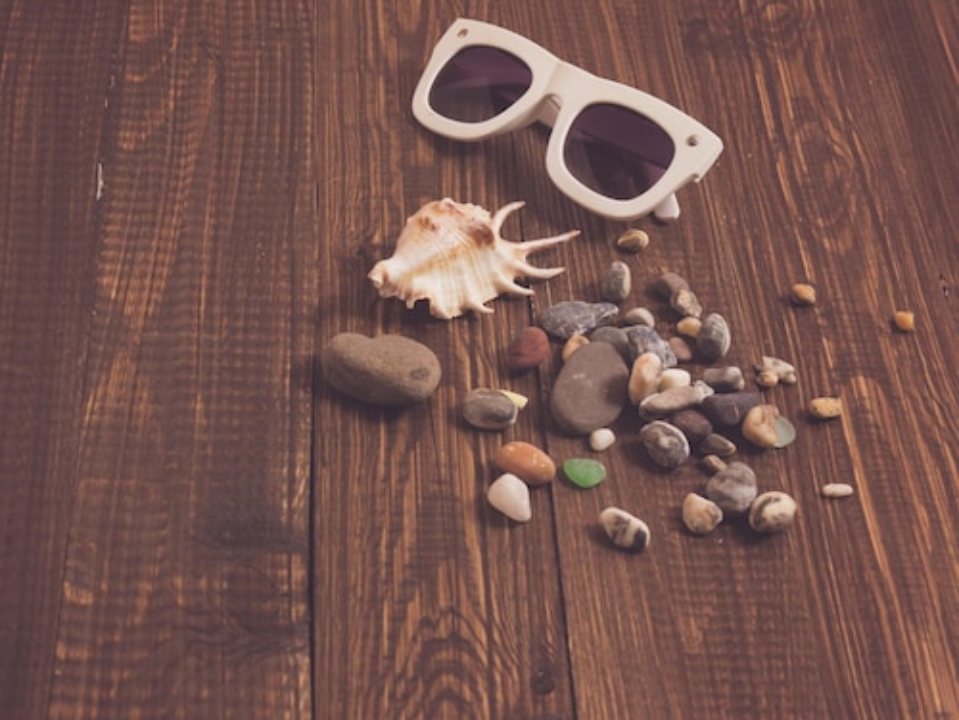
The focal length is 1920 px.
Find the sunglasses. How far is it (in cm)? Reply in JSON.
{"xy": [582, 120], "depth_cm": 89.9}
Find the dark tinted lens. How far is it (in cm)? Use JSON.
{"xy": [616, 150], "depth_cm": 90.0}
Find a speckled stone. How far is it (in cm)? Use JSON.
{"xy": [380, 369], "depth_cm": 81.3}
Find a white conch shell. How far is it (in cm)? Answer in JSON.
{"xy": [459, 260], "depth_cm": 84.7}
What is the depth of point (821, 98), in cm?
94.8
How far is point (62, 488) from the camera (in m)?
0.81
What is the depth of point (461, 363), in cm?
84.3
